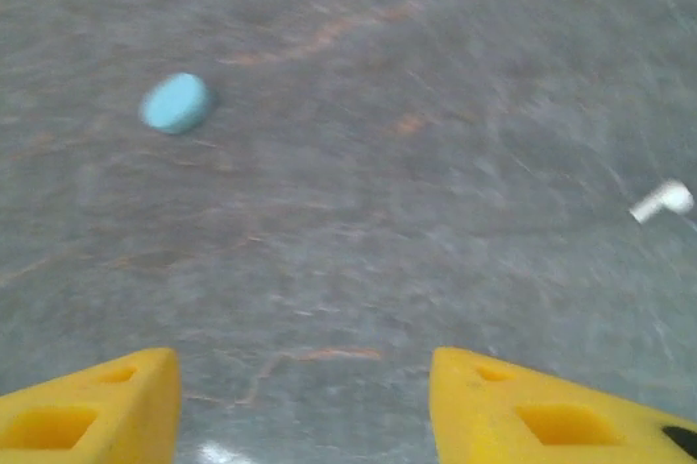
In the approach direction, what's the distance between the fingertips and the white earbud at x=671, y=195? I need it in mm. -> approximately 206 mm
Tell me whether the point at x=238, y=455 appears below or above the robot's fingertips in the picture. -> below
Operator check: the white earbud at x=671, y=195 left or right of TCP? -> right
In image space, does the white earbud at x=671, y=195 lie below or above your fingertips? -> above
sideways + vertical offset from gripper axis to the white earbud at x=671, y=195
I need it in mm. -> right by 224 mm, down by 73 mm
